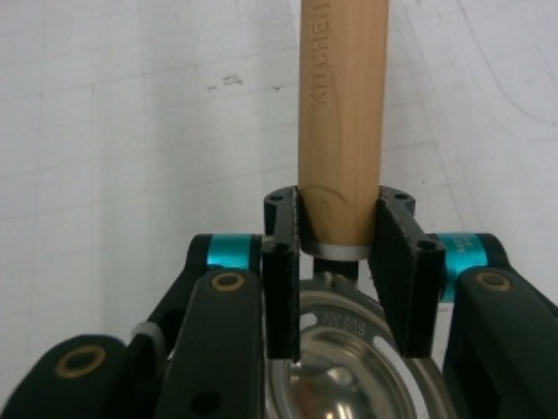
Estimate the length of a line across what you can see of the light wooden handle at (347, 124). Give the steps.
Real size ≈ 1.9 cm
Edges: (300, 123), (380, 126)
Size in the image = √((380 - 300)² + (126 - 123)²) = 80 px
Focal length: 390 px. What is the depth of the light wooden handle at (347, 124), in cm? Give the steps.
Distance = focal length × real size / size in the image = 390 × 1.9 / 80 = 9.3 cm
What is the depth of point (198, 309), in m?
0.06
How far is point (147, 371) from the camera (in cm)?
6.1
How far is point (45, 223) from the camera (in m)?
0.16
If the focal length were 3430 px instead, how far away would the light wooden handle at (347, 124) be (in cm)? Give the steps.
Distance = focal length × real size / size in the image = 3430 × 1.9 / 80 = 81.5 cm
